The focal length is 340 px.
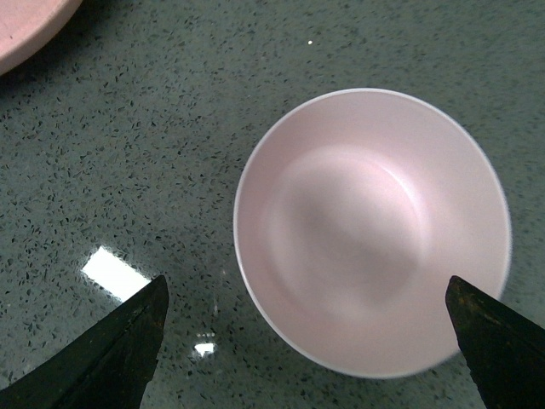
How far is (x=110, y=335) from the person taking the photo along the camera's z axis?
74 millimetres

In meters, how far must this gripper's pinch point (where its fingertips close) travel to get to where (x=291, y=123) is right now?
0.074

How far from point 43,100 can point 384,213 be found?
18.9 cm

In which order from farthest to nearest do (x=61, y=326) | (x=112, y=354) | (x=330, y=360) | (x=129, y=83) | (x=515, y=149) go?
1. (x=515, y=149)
2. (x=129, y=83)
3. (x=61, y=326)
4. (x=330, y=360)
5. (x=112, y=354)

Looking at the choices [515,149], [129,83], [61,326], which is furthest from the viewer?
[515,149]

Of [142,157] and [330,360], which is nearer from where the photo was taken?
[330,360]

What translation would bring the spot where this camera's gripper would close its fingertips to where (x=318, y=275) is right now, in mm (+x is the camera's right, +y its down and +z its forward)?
(15, 12, 74)

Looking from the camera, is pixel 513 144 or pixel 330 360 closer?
pixel 330 360

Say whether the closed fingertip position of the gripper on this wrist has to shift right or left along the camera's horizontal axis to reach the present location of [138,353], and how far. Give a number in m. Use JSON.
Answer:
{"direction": "left", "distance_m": 0.041}

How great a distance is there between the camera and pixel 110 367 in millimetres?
71

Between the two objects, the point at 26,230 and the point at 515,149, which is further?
the point at 515,149

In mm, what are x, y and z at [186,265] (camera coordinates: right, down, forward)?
(-43, 28, 169)

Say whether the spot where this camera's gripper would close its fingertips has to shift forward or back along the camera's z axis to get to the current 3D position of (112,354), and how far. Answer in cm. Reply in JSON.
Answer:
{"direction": "back", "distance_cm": 2.9}

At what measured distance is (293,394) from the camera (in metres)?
0.164

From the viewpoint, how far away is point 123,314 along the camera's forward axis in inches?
3.16

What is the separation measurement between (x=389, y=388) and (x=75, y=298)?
161 mm

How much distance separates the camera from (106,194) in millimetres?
170

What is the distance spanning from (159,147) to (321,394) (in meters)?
0.149

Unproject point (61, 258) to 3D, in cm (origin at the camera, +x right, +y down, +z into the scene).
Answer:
(-10.2, 2.4, 16.3)

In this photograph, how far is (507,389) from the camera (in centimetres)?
7.7

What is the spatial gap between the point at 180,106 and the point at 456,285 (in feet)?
0.501

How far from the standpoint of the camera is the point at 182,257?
169 millimetres

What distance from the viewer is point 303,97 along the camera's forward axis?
191 millimetres

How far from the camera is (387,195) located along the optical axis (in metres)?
0.185

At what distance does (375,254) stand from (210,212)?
8.9 cm

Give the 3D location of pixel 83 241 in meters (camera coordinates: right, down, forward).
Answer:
(-0.093, 0.016, 0.165)

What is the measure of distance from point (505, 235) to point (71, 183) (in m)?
0.205
